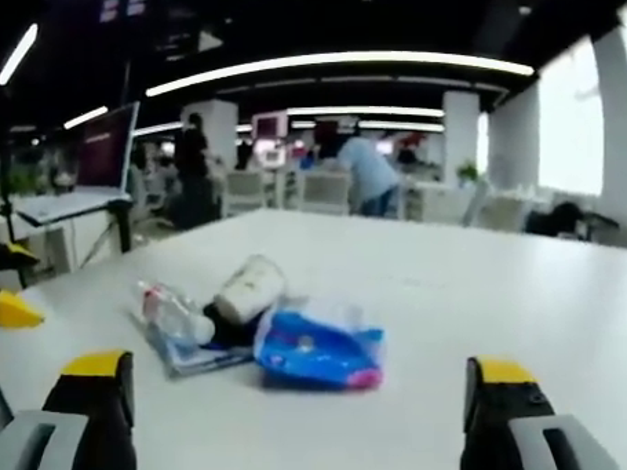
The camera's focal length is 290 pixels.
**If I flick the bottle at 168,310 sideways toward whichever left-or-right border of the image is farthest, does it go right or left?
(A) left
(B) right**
B

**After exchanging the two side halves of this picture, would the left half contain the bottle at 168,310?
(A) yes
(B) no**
B

